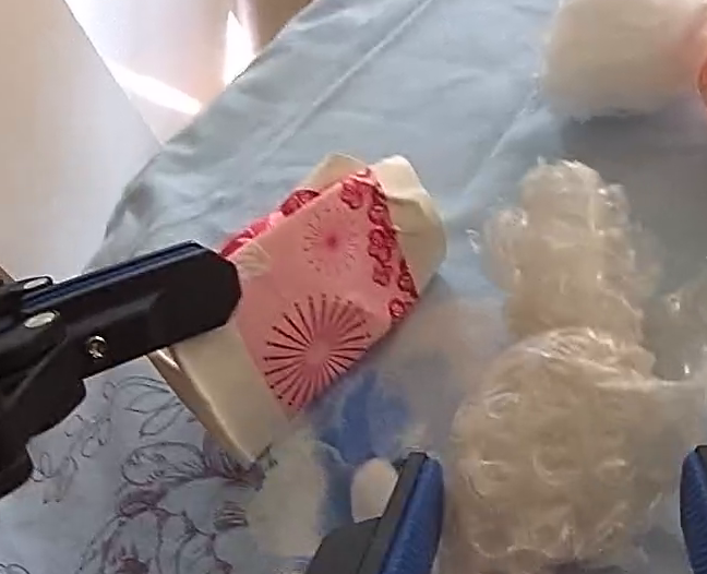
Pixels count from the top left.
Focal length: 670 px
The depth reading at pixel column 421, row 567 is 9.9 cm.
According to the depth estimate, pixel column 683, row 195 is 18.1 cm from the camera.
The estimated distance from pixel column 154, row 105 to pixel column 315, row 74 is 92.0 cm.
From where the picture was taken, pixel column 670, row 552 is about 12.5 cm away.
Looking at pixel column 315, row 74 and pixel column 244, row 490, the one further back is pixel column 315, row 74.
